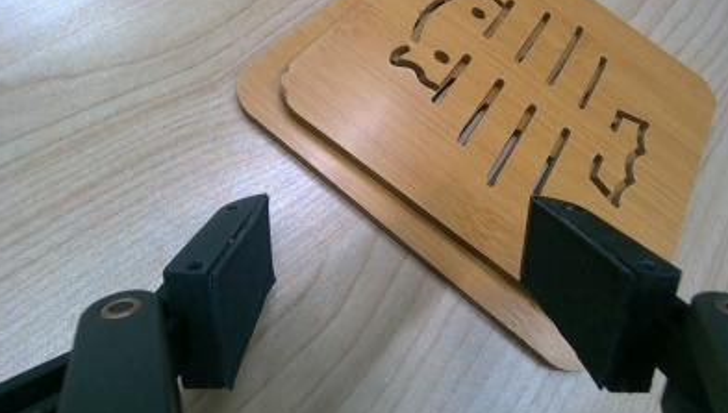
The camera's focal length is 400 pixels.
1. Checking: how far is the spot at pixel (x=580, y=163) from my camera right now (centimetres)? Tell me briefly.
Roughly 14.1 cm from the viewpoint.
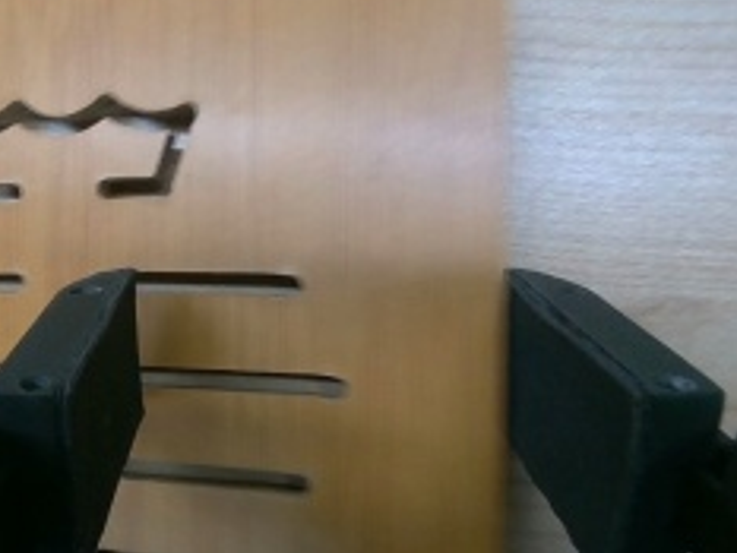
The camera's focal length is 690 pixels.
2. Checking: how far is the spot at pixel (x=510, y=150) from my camera right now (centimetres)? Tell me briefly.
Roughly 10.9 cm from the viewpoint.
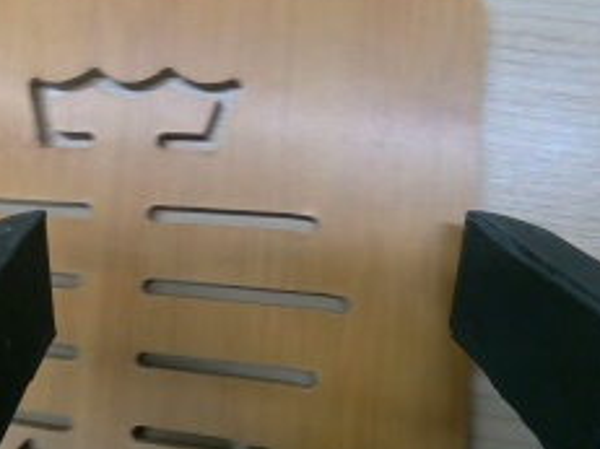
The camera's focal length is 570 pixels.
3. Checking: how far is the spot at pixel (x=177, y=351) from my camera right now (centimetres)? Tell me briefly.
Roughly 11.4 cm from the viewpoint.
